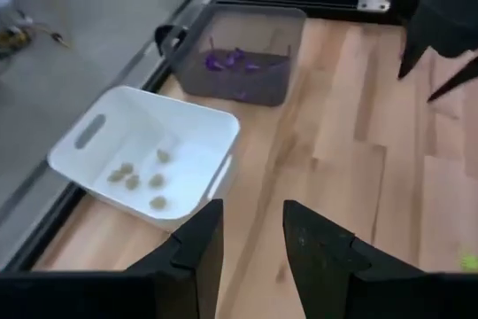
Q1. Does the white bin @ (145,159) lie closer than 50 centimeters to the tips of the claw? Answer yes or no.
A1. Yes.

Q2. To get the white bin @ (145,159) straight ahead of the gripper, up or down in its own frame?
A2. Down.

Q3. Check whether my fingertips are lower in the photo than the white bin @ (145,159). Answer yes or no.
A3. Yes.

